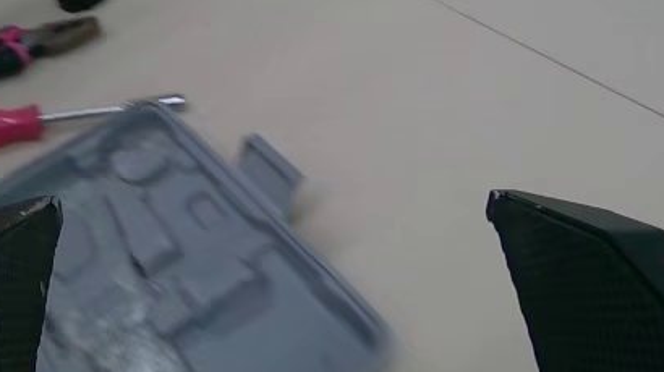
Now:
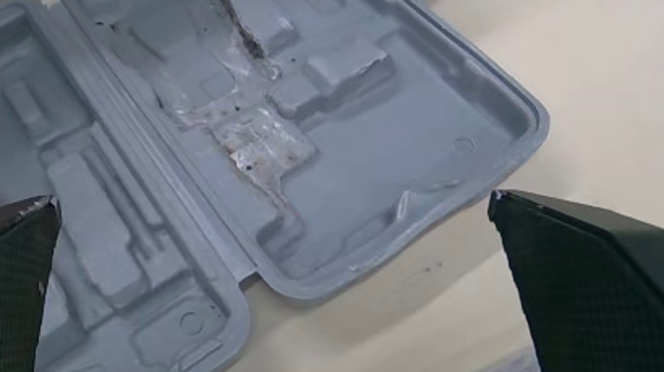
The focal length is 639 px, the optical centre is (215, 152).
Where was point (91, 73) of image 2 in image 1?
out of view
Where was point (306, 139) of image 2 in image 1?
[181, 359]
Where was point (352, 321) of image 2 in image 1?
out of view
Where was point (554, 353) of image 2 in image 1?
on the gripper
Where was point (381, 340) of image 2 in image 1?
out of view
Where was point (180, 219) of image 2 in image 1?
out of view
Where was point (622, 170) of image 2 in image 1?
out of view
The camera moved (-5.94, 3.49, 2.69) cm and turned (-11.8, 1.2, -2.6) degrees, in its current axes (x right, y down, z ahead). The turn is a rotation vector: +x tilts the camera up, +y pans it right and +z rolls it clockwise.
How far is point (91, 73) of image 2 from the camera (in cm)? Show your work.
Same point in image 1: out of view, so can't triangulate
Depth by eye: about 27.3 cm
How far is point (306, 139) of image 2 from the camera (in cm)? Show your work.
Same point in image 1: (181, 359)
Lens distortion: small
Corrected for the turn = (181, 359) rotated by (11.8, -1.2, 2.6) degrees = (163, 219)
Shift in x = 163 - 306 = -143 px
Pixels from centre = 163 - 215 = -52 px
Depth = (focal length * move right - pixels from centre * move ahead) / shift = (639 * (-5.94) - (-52) * 2.69) / (-143) = (-3795.66 - (-139.88)) / (-143) = -3655.78 / (-143) = 25.6 cm
